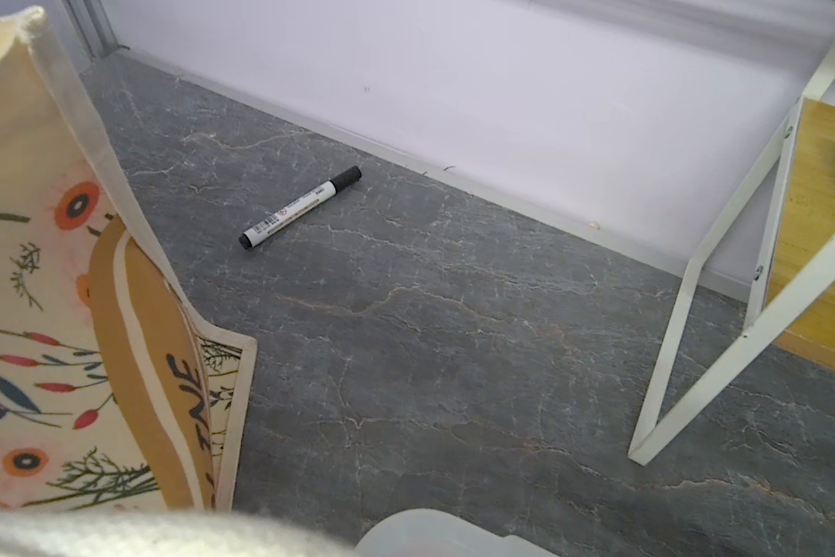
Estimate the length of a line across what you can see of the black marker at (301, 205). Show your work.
Actual size: about 13.7 cm
Opposite edges: (241, 244), (359, 169)
Apparent size = sqrt((359 - 241)^2 + (244 - 169)^2) = 140 px
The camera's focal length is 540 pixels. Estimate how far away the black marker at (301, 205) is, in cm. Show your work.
Depth = focal length * actual size / apparent size = 540 * 13.7 / 140 = 52.8 cm
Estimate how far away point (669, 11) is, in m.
0.39
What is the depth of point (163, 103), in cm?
61.6
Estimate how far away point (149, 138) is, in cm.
58.0
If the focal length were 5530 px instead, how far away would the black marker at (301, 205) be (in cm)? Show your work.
Depth = focal length * actual size / apparent size = 5530 * 13.7 / 140 = 541.1 cm
